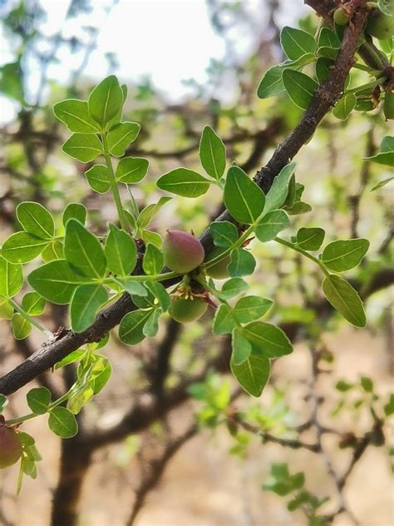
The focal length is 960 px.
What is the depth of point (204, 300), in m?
0.304
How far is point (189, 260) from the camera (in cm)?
29.0
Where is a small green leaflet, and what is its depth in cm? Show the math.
Location: (84, 250)
Endpoints: (67, 222), (100, 278)
Size in the image = √((100 - 67)² + (278 - 222)²) = 65 px
Real size ≈ 1.8 cm
Distance from the camera = focal length · real size / size in the image = 960 · 1.8 / 65 = 26.6 cm
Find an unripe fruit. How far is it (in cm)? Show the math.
Location: (182, 251)
Endpoints: (167, 234), (196, 266)
Size in the image = √((196 - 167)² + (266 - 234)²) = 43 px
Real size ≈ 1.3 cm
Distance from the camera = focal length · real size / size in the image = 960 · 1.3 / 43 = 29.0 cm
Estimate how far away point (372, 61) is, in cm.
33.5
